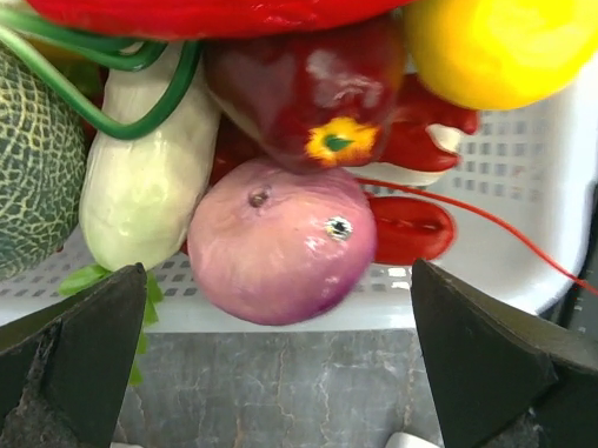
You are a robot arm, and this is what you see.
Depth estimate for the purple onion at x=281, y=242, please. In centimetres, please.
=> 16.6 centimetres
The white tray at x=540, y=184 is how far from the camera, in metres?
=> 0.202 metres
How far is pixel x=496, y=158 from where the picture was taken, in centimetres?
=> 22.6 centimetres
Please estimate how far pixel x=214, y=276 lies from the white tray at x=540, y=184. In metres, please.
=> 0.145 metres
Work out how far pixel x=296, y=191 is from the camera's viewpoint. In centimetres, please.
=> 17.2 centimetres
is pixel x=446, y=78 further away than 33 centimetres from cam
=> no
